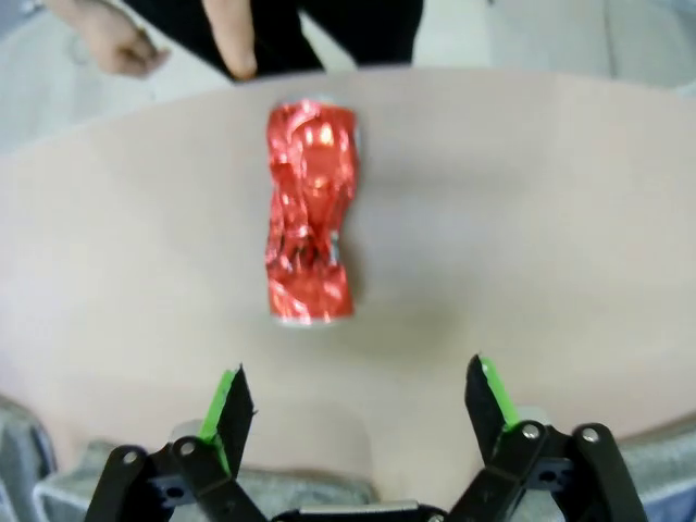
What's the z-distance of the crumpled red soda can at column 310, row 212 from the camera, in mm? Maybe 217 millimetres.
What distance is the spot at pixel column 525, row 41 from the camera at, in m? Close to 1.005 metres.
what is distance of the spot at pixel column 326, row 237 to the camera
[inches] Approximately 8.6 inches.
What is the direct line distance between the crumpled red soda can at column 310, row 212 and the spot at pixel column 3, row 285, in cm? Around 35.8 centimetres.
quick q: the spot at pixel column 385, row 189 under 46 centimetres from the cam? Yes
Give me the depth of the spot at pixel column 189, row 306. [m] Somewhere near 0.274 metres.
